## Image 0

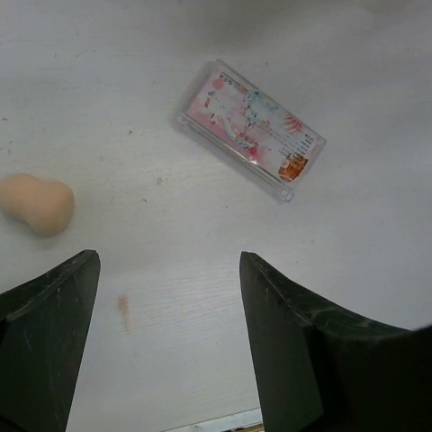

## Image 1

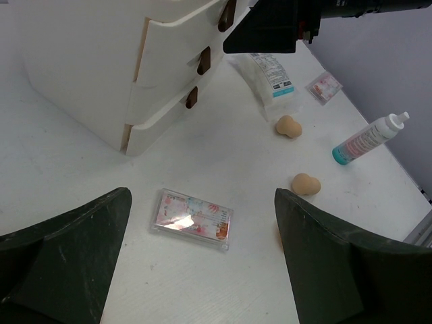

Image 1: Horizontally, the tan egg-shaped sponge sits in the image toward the right.
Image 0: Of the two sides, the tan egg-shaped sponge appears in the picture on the left.
